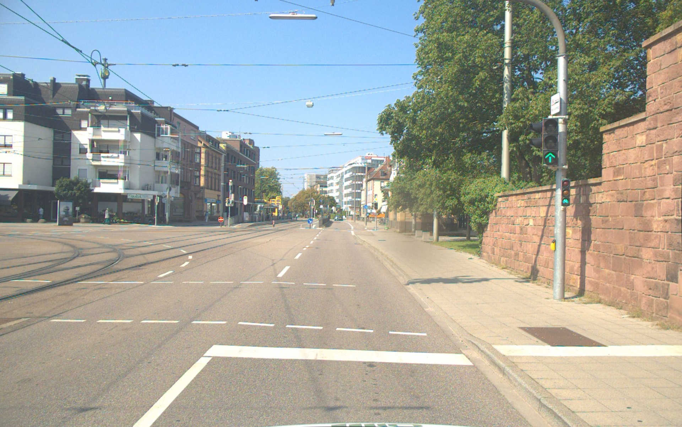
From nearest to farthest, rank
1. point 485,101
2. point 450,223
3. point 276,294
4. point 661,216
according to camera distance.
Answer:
point 661,216
point 276,294
point 485,101
point 450,223

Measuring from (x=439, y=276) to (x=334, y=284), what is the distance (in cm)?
308

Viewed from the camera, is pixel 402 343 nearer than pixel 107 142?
Yes

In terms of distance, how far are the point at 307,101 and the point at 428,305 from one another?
29267 millimetres

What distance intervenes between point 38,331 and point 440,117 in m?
16.8

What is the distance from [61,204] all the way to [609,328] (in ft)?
188

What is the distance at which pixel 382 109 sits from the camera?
2390cm

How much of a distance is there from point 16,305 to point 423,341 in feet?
22.2

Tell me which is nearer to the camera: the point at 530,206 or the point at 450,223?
the point at 530,206

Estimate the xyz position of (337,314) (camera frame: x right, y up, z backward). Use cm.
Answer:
(-13, -155, -899)

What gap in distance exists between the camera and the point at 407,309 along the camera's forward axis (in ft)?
31.8

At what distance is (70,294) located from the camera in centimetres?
1085

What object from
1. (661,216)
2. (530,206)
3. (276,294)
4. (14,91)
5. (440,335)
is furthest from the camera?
(14,91)

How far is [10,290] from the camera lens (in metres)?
11.3

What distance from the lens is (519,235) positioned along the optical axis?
15.0m

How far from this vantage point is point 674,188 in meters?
7.94

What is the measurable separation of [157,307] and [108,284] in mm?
3925

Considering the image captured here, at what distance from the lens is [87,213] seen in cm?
6580

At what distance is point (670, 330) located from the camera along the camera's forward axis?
294 inches

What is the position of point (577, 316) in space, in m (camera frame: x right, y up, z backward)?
(3.47, -1.52, -8.63)

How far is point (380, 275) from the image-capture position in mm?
15241

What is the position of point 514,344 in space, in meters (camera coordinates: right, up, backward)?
(1.95, -1.48, -6.66)

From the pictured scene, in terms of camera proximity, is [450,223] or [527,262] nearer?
[527,262]
